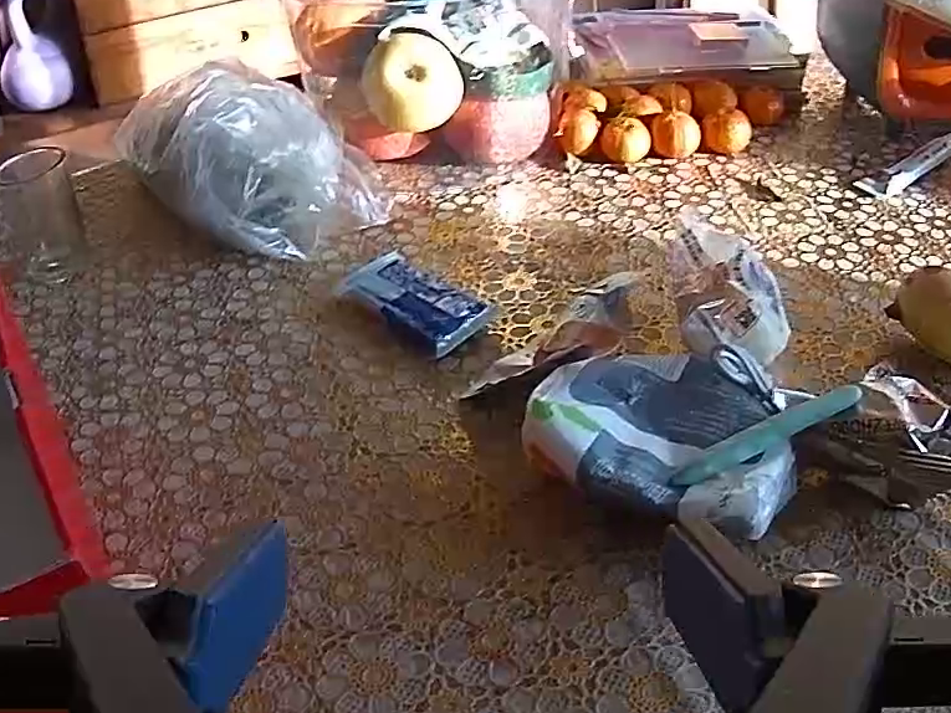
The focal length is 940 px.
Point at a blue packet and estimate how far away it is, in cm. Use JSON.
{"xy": [415, 303], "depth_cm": 52.0}
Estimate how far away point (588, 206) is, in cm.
62.0
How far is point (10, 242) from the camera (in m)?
0.637
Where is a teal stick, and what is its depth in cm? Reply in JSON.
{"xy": [765, 435], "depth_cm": 37.4}
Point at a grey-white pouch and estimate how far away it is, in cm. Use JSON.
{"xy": [647, 435], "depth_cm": 39.4}
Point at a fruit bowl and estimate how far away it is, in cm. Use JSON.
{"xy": [435, 44], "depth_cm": 60.9}
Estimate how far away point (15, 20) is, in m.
1.560
